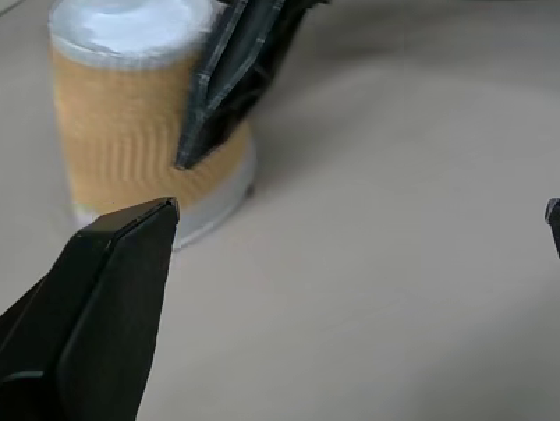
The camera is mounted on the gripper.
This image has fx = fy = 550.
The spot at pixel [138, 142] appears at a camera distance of 188 mm.
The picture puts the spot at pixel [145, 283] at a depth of 85 mm.
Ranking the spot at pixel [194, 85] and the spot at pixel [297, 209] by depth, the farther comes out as the spot at pixel [297, 209].
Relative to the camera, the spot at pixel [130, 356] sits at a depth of 78 mm.
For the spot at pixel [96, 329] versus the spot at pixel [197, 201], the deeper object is the spot at pixel [197, 201].
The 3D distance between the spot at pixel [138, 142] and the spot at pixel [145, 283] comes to 112 mm.
